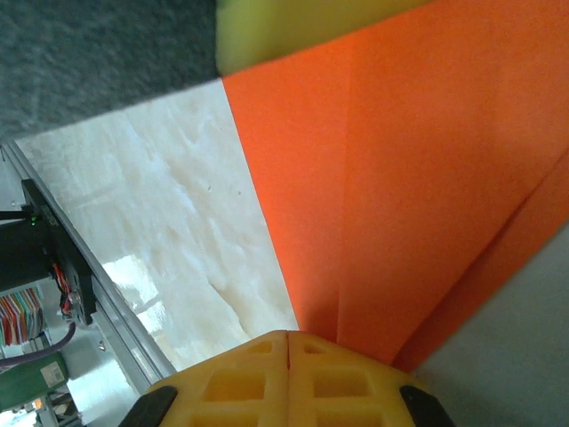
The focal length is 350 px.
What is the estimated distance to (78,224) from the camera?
10.81 inches

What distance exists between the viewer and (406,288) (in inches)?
2.74

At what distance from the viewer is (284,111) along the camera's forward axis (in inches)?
3.20

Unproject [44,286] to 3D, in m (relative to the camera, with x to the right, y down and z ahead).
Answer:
(-0.400, 0.116, 0.577)

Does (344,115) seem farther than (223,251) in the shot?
No

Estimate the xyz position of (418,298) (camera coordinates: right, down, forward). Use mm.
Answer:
(26, 16, 68)

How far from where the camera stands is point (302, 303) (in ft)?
0.308

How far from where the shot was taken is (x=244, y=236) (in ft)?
0.354

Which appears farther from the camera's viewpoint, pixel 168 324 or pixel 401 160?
pixel 168 324

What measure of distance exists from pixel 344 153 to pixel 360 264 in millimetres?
24

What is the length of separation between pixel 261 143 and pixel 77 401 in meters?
0.780

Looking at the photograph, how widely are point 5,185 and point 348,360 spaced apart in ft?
2.257

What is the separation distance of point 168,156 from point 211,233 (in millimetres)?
35

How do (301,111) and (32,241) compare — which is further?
(32,241)

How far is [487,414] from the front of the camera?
2.53 inches

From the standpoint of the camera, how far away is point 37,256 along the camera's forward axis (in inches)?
12.91

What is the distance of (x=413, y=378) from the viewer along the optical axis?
6.6cm

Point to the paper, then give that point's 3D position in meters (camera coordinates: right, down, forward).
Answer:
[427,178], at (0.025, -0.007, 0.061)
